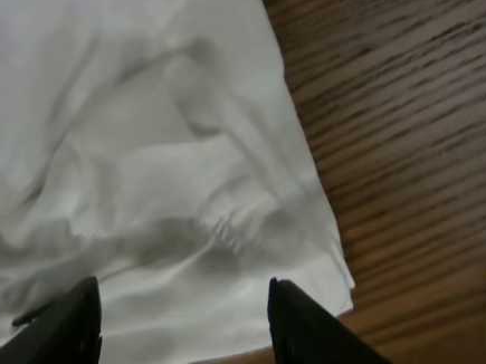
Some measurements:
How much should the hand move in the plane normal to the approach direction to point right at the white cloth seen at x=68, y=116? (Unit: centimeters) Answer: left: 3.4 cm and up: 4.1 cm
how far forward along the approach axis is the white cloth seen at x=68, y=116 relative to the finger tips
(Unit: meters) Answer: 0.024 m
